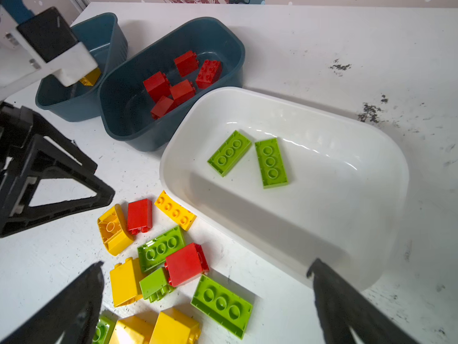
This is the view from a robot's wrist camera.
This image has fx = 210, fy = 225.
Which word, left or right, makes 'the yellow lego near (177, 213) is not to the ___ of the gripper' false from the camera's view?
left

If the wrist turned the camera away from the white container near (331, 218), would it be turning right or left?
left

